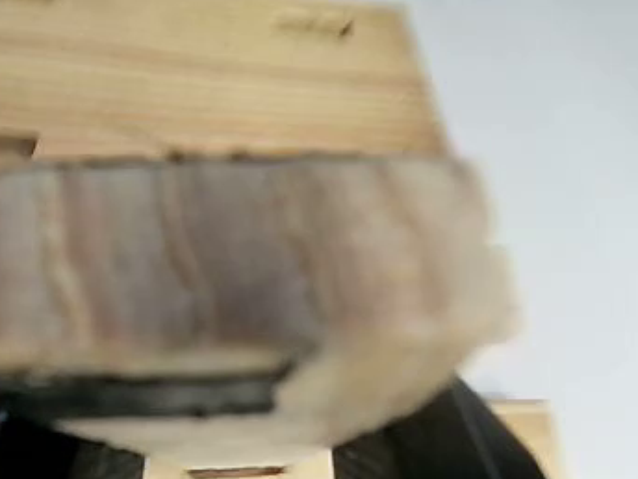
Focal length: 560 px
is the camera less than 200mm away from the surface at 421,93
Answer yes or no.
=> no
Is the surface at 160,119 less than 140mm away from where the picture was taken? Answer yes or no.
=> no
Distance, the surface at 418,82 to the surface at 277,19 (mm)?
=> 64mm
